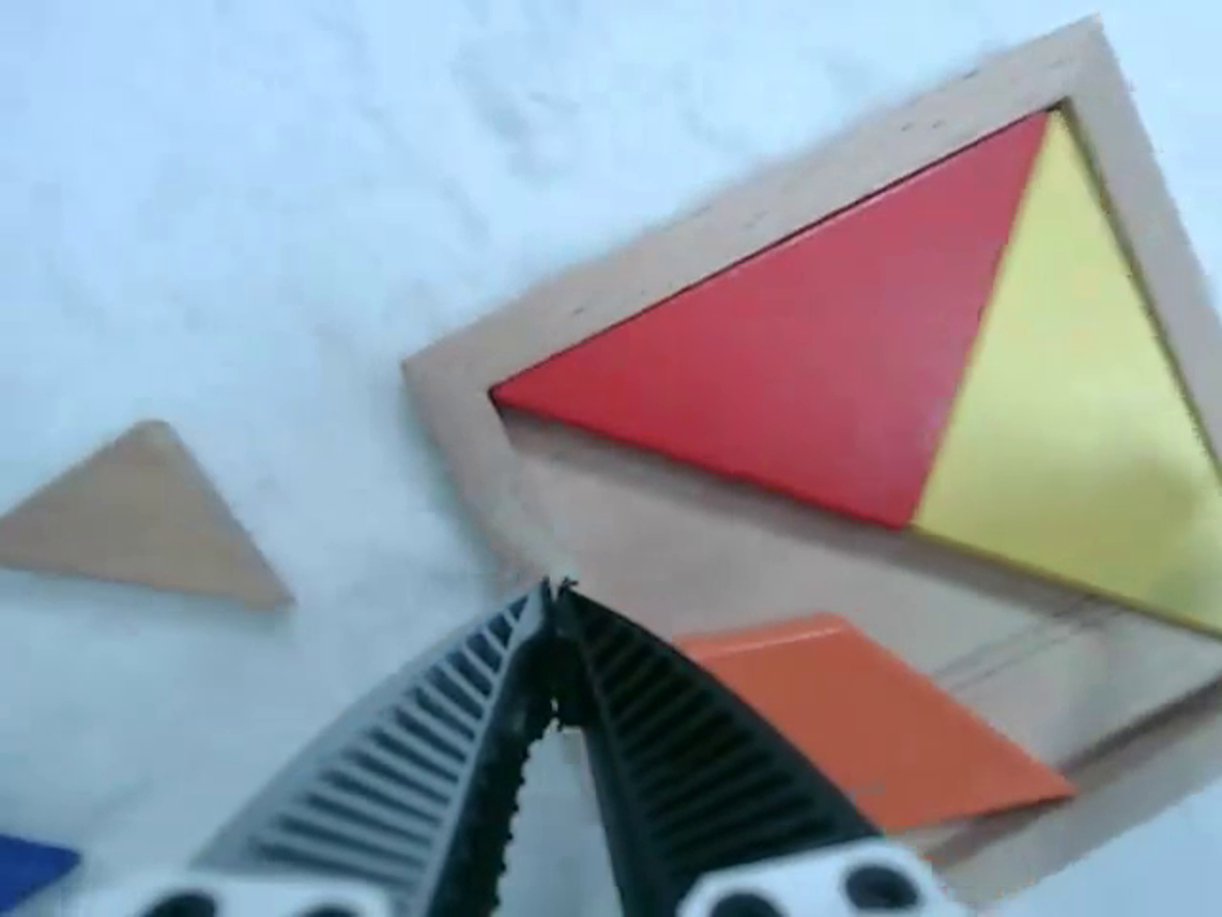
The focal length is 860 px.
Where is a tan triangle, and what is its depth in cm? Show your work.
Pixel: (138, 514)
Endpoints: (141, 584), (167, 424)
Size in pixels = sqrt((167 - 141)^2 + (584 - 424)^2) = 162 px
Actual size: about 2.4 cm
Distance from the camera = focal length * actual size / size in pixels = 860 * 2.4 / 162 = 12.7 cm
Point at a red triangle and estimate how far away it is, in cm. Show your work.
Pixel: (799, 373)
Endpoints: (767, 251), (904, 524)
Size in pixels = sqrt((904 - 767)^2 + (524 - 251)^2) = 305 px
Actual size: about 4.8 cm
Distance from the camera = focal length * actual size / size in pixels = 860 * 4.8 / 305 = 13.5 cm
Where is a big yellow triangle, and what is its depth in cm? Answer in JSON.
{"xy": [1075, 472], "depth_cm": 14.0}
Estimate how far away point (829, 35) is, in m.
0.141
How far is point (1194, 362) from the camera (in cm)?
13.9
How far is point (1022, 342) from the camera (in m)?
0.137
